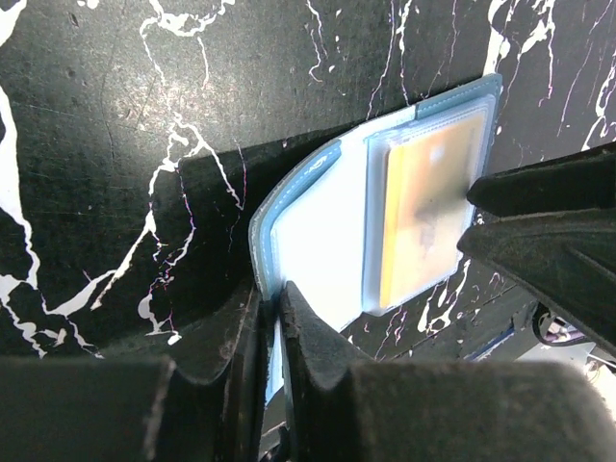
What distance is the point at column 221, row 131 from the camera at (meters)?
0.126 meters
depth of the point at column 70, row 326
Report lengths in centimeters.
12.4 centimeters
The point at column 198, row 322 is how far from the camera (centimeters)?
15.6 centimeters
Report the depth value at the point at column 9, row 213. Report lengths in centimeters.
9.9 centimeters
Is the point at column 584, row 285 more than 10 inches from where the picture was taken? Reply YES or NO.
NO
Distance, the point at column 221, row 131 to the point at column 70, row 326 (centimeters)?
7.7 centimeters
